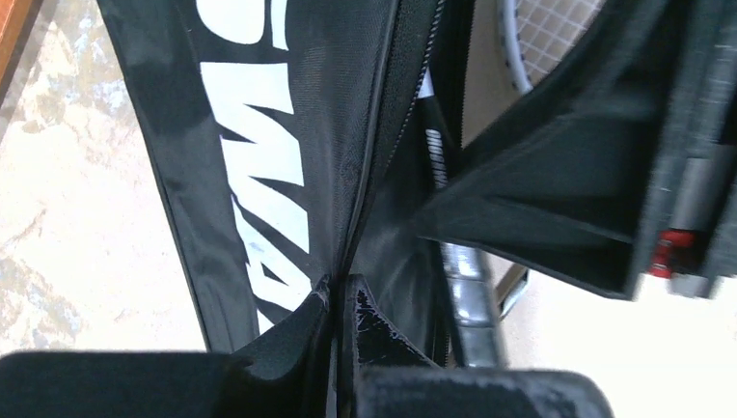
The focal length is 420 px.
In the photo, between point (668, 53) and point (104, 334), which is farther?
point (104, 334)

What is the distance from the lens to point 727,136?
0.315 feet

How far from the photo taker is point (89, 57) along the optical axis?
0.227m

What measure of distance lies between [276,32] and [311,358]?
173mm

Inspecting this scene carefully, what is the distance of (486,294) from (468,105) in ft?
0.318

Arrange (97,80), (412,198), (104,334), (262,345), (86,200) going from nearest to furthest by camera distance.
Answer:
(262,345)
(412,198)
(97,80)
(86,200)
(104,334)

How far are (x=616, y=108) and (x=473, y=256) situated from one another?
8.5 cm

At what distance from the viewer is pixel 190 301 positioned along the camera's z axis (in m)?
0.264

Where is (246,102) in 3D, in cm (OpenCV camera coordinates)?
(-6.4, -5.6, 21.8)

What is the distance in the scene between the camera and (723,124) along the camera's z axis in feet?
0.312

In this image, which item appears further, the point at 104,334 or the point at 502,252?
the point at 104,334

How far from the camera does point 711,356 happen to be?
23.6 cm

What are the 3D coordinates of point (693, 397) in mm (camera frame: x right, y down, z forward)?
(194, 113, 245)

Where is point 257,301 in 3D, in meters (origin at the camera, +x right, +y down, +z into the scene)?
(-0.069, 0.057, 0.254)

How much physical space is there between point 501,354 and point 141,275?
0.722 feet

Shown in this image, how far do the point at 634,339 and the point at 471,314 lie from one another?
0.431ft

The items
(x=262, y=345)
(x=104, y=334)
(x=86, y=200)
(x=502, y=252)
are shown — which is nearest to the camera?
(x=262, y=345)

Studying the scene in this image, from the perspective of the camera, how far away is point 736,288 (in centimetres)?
22.4

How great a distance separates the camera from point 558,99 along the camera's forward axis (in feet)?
0.388

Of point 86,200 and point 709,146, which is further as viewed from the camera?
point 86,200

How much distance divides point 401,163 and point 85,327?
0.251 metres

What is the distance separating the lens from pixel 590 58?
0.352 ft

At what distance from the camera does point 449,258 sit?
0.564ft
